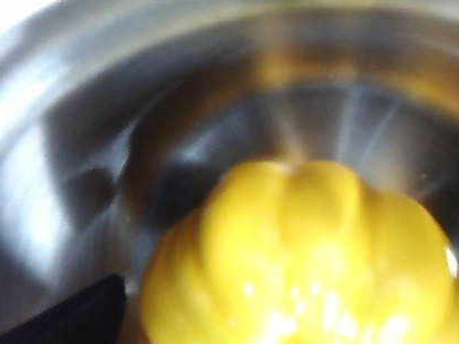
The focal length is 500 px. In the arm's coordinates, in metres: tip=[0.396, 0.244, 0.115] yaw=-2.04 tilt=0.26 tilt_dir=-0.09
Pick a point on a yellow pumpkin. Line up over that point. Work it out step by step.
Yellow pumpkin: pixel (313, 281)
Spot straight below the gripper: (303, 289)
Error right in the picture ≈ 0.004 m
Error up in the picture ≈ 0.013 m
Picture right, in the arm's axes = (cos(yaw), sin(yaw)) = (cos(-2.04), sin(-2.04)) = (-0.452, -0.892)
Picture up, in the arm's axes = (-sin(yaw), cos(yaw)) = (0.892, -0.452)
Move = error right × picture right + error up × picture up = 0.004 × (-0.452, -0.892) + 0.013 × (0.892, -0.452) = (0.010, -0.009) m
Goal = tip + move = (0.396, 0.244) + (0.010, -0.009) = (0.406, 0.235) m
Distance to move = √(0.010² + (-0.009)²) = 0.013 m
Lined up before the move (within 0.02 m)? 0.013 < 0.02, so yes
